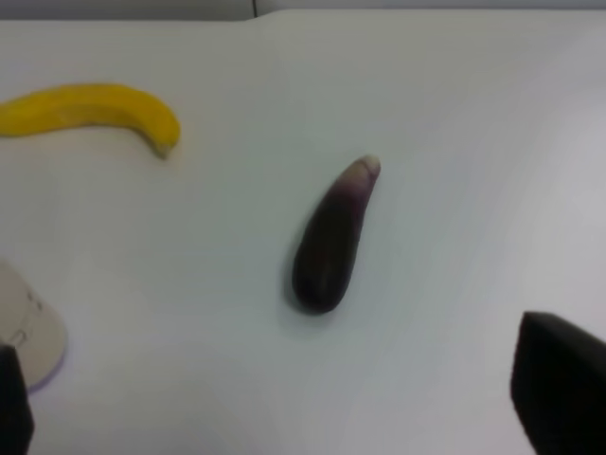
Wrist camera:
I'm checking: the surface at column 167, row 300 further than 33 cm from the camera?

yes

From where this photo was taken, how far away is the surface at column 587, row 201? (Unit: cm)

roughly 46.5 cm

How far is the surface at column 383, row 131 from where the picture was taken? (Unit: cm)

roughly 51.2 cm

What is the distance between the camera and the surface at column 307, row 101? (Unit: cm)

roughly 53.5 cm

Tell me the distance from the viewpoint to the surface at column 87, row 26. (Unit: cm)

roughly 60.6 cm

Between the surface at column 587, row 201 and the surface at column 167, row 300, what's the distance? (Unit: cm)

roughly 33.5 cm

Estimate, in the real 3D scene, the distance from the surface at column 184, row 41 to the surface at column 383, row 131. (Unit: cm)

roughly 23.1 cm

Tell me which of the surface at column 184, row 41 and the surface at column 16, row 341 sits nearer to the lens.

the surface at column 16, row 341

